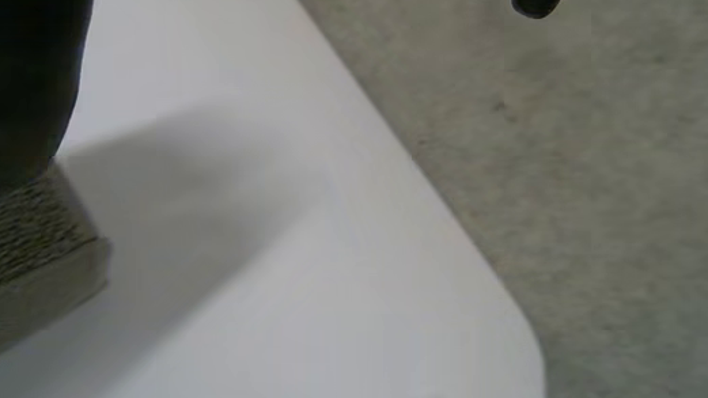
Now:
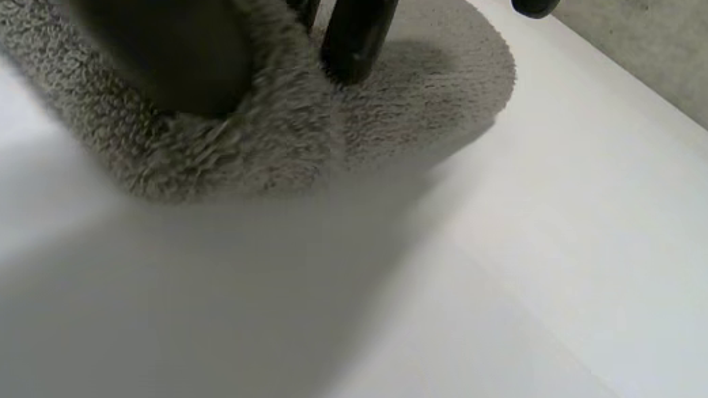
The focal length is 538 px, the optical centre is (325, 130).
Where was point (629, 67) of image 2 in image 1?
[332, 39]
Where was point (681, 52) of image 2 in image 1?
[379, 35]
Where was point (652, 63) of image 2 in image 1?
[353, 40]
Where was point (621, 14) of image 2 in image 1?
out of view
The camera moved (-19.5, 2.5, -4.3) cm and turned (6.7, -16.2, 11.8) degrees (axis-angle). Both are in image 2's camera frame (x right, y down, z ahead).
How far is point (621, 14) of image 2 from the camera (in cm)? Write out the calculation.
Match in image 1: out of view, so can't triangulate
Depth ≈ 61.3 cm
